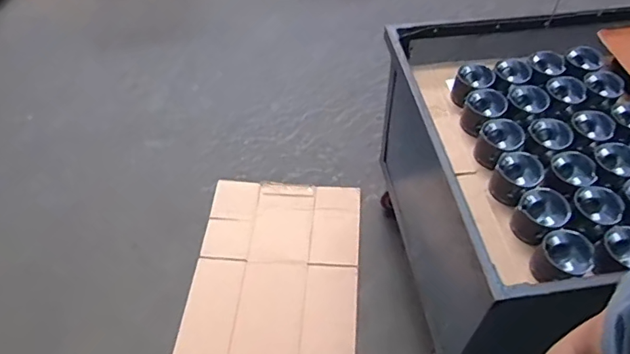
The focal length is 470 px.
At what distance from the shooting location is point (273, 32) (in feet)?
6.925

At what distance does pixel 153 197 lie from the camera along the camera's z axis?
5.529 ft

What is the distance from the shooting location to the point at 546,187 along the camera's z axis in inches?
36.56

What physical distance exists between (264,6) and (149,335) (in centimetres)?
177.9

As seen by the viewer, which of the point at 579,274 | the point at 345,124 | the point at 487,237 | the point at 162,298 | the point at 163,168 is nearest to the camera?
the point at 579,274

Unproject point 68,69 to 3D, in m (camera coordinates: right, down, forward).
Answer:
(-1.211, -0.527, 2.333)

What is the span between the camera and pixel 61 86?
2.260 m

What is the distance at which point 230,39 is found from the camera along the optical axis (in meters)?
2.147

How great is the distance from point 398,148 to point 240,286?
24.83 inches

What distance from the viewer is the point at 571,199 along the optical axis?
0.921 metres

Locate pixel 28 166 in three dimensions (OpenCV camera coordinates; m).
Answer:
(-1.146, -0.041, 1.899)

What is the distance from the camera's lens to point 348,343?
1.360 m

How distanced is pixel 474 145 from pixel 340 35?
133.1 cm

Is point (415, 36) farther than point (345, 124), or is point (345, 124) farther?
point (345, 124)

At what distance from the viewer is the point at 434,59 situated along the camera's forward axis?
1204mm

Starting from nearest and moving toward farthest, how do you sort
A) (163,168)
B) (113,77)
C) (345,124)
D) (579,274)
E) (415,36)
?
(579,274), (415,36), (163,168), (345,124), (113,77)

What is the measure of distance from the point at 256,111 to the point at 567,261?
4.673 feet

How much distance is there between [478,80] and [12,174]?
5.868 feet

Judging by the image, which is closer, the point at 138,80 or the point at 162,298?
the point at 162,298

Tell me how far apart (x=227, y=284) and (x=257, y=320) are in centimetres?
14.7

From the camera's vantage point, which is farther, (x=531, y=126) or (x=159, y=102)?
(x=159, y=102)

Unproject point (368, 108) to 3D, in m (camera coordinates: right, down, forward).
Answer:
(0.221, -0.284, 1.965)

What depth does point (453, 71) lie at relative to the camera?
119.0cm
